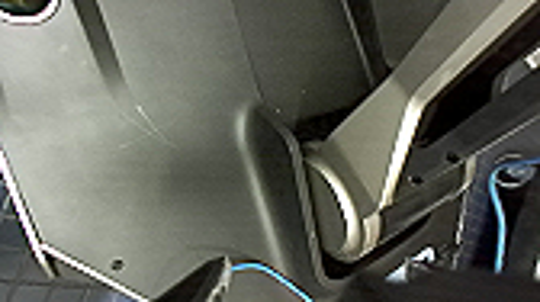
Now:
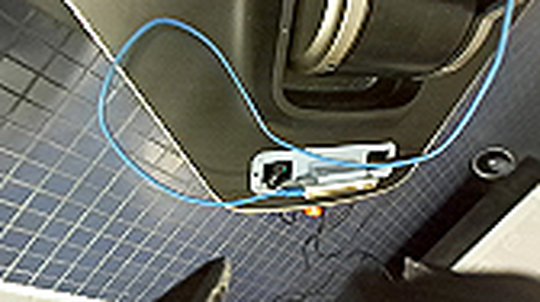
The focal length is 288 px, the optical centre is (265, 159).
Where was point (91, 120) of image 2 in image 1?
out of view
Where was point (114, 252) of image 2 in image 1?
out of view
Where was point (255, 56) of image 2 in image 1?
[292, 254]
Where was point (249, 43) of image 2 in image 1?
[283, 247]
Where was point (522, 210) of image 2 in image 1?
out of view
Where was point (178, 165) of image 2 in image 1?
out of view
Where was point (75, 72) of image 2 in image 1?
hidden
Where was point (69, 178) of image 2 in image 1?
out of view
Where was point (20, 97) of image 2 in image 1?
out of view
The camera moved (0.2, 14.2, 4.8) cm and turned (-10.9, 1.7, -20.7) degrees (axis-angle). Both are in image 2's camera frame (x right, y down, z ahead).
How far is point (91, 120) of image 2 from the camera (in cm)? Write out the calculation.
Same point in image 1: out of view, so can't triangulate
Depth by eye ≈ 52.9 cm
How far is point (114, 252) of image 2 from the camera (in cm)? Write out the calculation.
Same point in image 1: out of view, so can't triangulate
Depth by eye ≈ 67.0 cm
